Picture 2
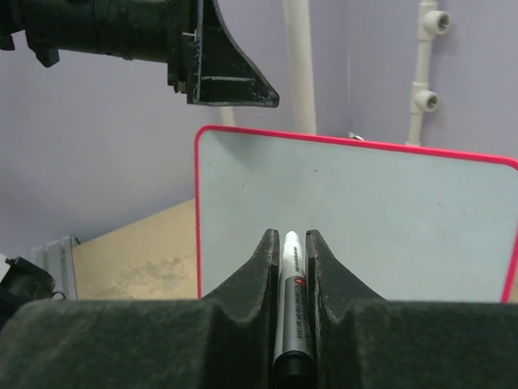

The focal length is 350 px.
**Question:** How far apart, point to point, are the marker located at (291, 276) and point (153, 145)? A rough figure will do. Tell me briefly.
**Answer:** Estimated: 706 mm.

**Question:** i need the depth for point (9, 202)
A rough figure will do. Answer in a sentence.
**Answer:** I'd estimate 697 mm.

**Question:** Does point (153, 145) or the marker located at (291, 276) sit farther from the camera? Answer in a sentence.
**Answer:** That would be point (153, 145).

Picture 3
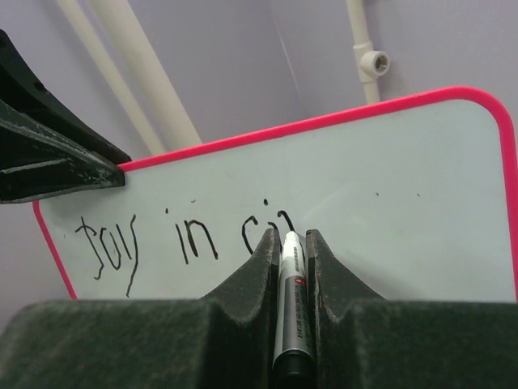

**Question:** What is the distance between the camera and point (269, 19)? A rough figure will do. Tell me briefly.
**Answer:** 759 mm.

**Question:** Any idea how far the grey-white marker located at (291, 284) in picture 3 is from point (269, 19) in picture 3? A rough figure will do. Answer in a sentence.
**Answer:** It comes to 766 mm.

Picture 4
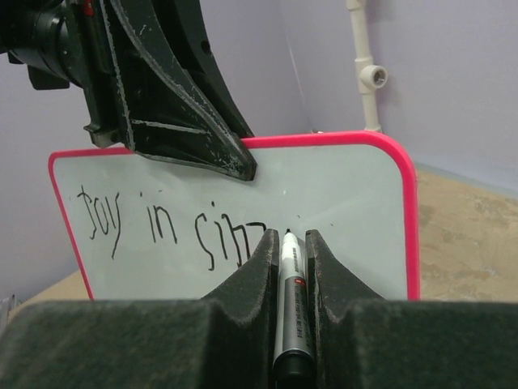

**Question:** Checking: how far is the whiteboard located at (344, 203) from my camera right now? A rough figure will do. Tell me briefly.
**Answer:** Somewhere near 182 mm.

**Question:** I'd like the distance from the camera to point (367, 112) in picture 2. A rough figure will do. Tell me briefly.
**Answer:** Roughly 893 mm.

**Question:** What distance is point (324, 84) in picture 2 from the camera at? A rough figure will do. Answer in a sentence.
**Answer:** I'd estimate 895 mm.

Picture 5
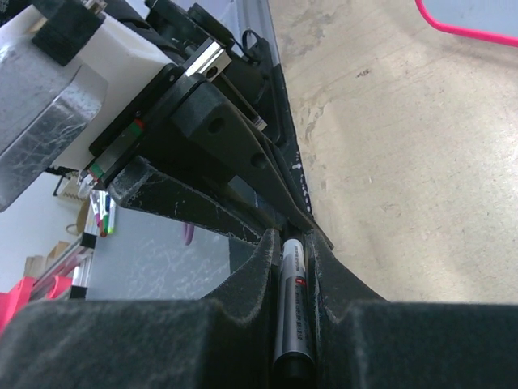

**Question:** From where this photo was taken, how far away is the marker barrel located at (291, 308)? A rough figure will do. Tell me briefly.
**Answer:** Estimated at 94 mm.

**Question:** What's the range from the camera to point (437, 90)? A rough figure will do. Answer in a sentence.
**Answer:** I'd estimate 260 mm.

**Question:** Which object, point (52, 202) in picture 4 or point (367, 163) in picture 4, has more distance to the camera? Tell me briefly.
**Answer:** Point (52, 202) in picture 4, by depth.

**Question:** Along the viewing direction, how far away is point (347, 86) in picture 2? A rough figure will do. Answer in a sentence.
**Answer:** I'd say 929 mm.

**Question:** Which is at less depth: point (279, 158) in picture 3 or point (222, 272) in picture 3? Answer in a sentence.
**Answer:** That would be point (279, 158) in picture 3.

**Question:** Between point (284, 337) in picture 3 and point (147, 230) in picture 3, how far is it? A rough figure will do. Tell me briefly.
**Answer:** approx 200 mm

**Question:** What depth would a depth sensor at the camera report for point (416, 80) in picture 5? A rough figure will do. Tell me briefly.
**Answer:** Estimated at 280 mm.

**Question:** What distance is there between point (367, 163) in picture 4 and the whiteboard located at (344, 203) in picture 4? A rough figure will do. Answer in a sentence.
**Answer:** I'd say 25 mm.

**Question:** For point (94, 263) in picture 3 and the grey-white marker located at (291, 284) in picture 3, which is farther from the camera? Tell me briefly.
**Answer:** Looks like point (94, 263) in picture 3.

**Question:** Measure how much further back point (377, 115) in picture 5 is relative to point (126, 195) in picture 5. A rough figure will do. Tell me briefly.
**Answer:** About 153 mm.

